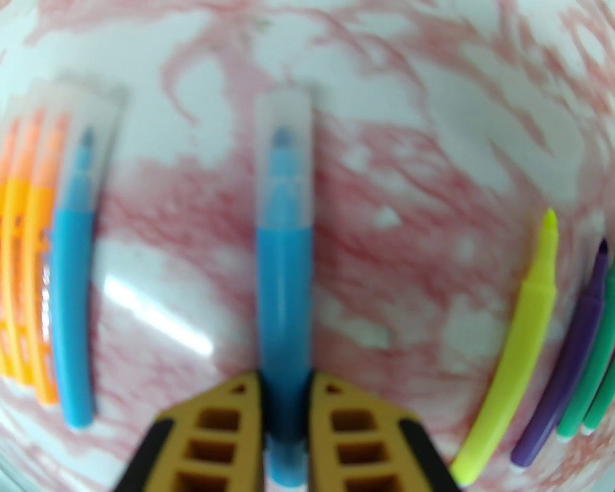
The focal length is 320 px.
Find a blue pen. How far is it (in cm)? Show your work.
Position in the image: (285, 195)
Edges: (257, 287), (310, 287)
Apparent size = 310 - 257 = 53 px
Physical size ~ 1.3 cm
Depth = focal length * physical size / apparent size = 320 * 1.3 / 53 = 7.8 cm
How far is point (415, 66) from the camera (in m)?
0.086
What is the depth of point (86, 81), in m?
0.089
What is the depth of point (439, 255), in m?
0.092
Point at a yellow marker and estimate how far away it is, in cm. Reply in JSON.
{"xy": [536, 296], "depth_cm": 8.1}
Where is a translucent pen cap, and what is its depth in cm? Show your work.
Position in the image: (285, 163)
Edges: (256, 158), (312, 157)
Apparent size = sqrt((312 - 256)**2 + (158 - 157)**2) = 56 px
Physical size ~ 1.5 cm
Depth = focal length * physical size / apparent size = 320 * 1.5 / 56 = 8.6 cm
